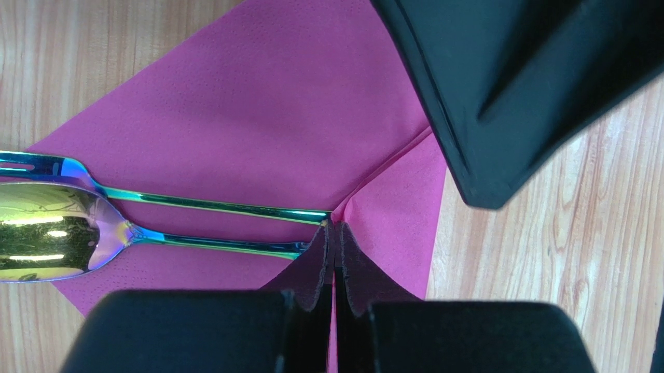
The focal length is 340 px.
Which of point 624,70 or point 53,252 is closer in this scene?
point 624,70

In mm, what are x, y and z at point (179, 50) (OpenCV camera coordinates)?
(-69, -62, 148)

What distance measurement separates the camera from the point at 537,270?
0.608 ft

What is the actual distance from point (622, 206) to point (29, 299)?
1.000 feet

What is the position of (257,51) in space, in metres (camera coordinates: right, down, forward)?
(-0.036, -0.063, 0.152)

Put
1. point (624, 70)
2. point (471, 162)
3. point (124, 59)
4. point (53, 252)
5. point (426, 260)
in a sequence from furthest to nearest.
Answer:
1. point (426, 260)
2. point (124, 59)
3. point (53, 252)
4. point (471, 162)
5. point (624, 70)

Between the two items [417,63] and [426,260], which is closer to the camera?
[417,63]

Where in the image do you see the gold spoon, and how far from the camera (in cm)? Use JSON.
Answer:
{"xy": [46, 233], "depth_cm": 12.3}

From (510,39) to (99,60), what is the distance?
0.523ft

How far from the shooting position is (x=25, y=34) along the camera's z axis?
13.9cm

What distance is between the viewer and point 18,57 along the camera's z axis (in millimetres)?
140

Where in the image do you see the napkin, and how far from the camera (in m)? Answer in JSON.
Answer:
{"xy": [257, 116], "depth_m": 0.155}

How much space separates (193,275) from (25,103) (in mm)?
102

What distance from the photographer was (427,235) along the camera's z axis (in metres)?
0.172

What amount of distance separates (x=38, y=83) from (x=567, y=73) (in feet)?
0.627

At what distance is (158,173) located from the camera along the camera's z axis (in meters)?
0.152

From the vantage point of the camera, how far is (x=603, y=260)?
19.1 cm

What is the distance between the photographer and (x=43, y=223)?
4.80 inches

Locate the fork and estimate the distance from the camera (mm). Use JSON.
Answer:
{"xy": [195, 203], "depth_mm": 155}

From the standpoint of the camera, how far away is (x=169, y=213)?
0.154 m
